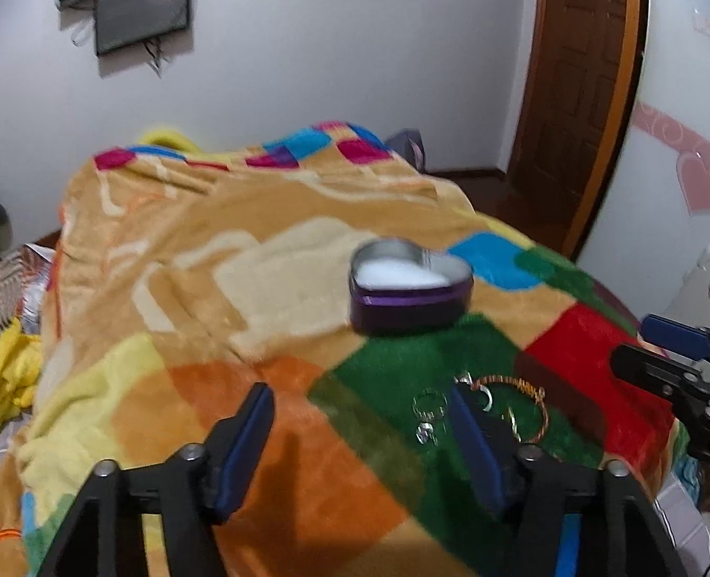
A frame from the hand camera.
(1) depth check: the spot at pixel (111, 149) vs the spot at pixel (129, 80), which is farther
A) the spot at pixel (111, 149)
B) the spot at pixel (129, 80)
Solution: B)
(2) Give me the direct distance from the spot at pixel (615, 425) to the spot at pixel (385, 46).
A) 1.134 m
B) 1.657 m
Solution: B)
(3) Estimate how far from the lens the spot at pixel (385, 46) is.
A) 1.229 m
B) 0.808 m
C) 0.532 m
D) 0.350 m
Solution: A)
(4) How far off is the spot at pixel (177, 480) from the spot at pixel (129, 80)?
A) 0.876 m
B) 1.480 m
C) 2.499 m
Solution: B)
